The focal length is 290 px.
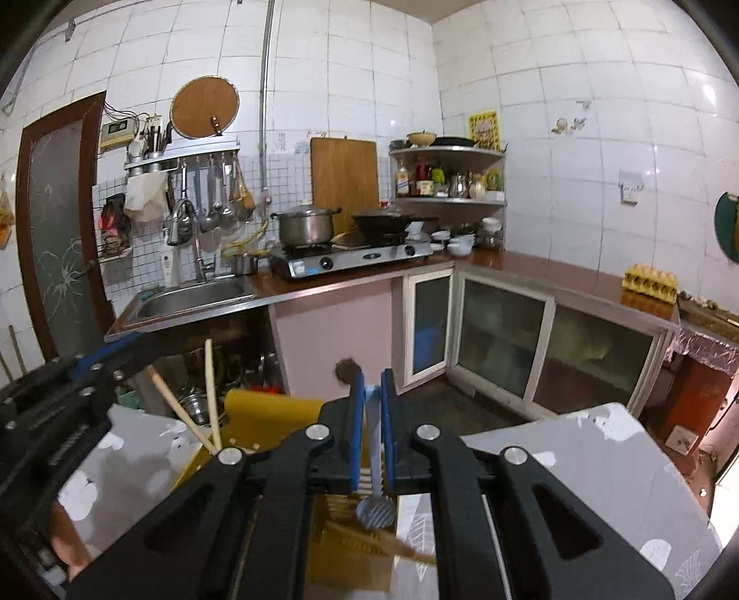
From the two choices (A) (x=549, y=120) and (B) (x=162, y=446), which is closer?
(B) (x=162, y=446)

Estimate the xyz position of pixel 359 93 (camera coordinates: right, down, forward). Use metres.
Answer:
(-0.071, -1.300, 1.413)

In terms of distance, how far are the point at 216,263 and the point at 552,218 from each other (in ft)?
5.977

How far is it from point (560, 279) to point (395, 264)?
74.9 cm

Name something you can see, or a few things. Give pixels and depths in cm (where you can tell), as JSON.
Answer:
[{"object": "pale blue spoon", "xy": [375, 510]}, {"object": "white table", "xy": [591, 443], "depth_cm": 26.1}]

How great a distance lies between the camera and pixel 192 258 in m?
1.193

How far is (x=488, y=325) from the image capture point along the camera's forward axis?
1.309 meters

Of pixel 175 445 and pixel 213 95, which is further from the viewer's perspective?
pixel 213 95

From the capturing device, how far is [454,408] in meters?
1.393

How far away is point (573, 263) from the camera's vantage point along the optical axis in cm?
130.1

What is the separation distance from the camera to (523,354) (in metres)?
1.143

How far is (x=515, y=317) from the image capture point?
115.3 cm

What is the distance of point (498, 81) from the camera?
1302mm

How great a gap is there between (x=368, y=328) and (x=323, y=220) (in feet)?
1.668

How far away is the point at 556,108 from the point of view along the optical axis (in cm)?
107.5

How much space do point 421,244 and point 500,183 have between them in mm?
784

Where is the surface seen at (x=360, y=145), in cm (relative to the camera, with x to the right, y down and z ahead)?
(-6.0, -93.6, 150.7)

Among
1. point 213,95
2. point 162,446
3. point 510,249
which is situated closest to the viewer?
point 162,446
